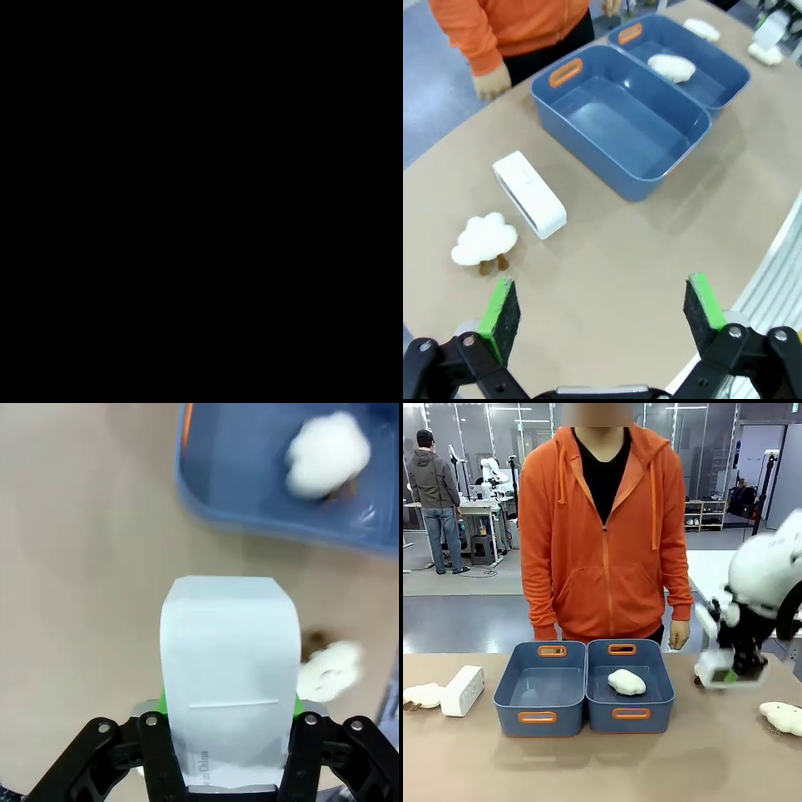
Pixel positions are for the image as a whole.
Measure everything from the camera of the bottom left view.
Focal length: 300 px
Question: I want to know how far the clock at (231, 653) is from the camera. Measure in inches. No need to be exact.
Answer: 4in.

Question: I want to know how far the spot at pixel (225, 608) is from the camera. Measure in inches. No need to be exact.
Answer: 4in.

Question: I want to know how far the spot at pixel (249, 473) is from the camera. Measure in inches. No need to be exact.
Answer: 11in.

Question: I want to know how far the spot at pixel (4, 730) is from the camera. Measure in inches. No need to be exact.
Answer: 12in.

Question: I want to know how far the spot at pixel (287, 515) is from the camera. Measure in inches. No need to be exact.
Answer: 12in.

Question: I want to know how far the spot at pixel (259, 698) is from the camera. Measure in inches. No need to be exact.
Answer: 4in.

